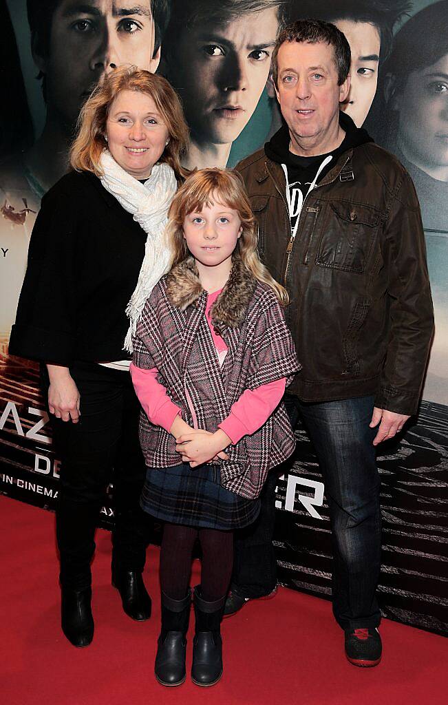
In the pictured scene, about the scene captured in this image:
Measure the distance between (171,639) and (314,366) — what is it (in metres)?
0.94

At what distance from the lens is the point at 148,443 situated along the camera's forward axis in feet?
6.39

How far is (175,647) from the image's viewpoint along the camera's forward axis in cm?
204

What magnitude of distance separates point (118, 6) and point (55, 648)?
246 centimetres

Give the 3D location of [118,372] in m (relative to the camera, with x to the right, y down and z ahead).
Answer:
(-0.33, 0.06, 2.09)

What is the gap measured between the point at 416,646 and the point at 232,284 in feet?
4.76

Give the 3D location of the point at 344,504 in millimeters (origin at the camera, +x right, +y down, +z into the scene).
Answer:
(388, 491, 2133)

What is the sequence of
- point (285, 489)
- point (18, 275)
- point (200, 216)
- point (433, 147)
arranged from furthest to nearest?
1. point (18, 275)
2. point (285, 489)
3. point (433, 147)
4. point (200, 216)

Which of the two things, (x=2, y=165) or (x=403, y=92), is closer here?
(x=403, y=92)

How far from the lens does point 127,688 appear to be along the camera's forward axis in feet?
6.62

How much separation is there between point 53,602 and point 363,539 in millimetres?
1170

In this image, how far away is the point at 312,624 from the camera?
241 centimetres

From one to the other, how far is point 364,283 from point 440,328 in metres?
0.44

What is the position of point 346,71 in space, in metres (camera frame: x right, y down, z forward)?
(0.36, -0.82, 1.94)

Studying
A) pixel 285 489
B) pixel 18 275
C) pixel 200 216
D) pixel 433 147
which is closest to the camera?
pixel 200 216

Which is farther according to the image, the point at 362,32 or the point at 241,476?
the point at 362,32

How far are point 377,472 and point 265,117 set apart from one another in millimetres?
1371

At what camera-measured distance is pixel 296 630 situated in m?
2.37

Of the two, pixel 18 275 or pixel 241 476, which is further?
pixel 18 275

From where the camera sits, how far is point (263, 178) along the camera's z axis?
2088 mm

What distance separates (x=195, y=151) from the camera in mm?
2658

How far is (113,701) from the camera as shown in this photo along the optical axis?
6.46 feet

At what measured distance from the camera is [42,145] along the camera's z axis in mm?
2967
